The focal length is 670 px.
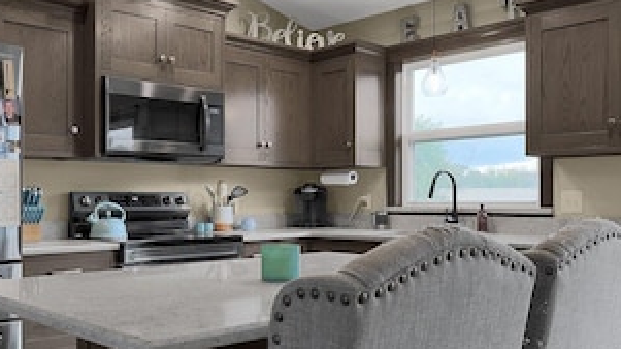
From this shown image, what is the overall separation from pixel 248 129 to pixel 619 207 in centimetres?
225

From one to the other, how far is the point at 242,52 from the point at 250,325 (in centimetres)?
345

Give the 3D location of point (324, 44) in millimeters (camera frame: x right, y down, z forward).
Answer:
(112, -944, 4972)

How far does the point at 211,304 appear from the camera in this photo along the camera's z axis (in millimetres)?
1290

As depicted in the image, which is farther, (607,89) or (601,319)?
(607,89)

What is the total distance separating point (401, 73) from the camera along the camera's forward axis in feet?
15.1

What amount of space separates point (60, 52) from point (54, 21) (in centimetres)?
16

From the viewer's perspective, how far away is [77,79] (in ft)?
11.9

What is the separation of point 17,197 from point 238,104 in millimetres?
1796

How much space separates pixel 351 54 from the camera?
4.45 meters

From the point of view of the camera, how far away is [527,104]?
3.47 meters

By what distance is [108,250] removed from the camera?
10.8ft

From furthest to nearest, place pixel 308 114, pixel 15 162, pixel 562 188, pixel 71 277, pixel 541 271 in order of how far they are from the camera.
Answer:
pixel 308 114, pixel 562 188, pixel 15 162, pixel 71 277, pixel 541 271

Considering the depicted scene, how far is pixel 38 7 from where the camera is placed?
3457mm

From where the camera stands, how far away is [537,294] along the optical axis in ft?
4.00

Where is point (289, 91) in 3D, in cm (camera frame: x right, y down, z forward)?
(-13, -56, 462)

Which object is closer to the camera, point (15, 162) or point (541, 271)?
point (541, 271)

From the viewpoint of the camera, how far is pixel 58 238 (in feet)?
12.4

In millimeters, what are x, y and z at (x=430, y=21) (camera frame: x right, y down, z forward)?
(786, -991, 4424)

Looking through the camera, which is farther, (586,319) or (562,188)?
(562,188)

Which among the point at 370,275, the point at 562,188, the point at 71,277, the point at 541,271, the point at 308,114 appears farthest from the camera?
the point at 308,114

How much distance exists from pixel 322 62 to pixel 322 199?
0.98 metres

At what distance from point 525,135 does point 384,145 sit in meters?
1.10
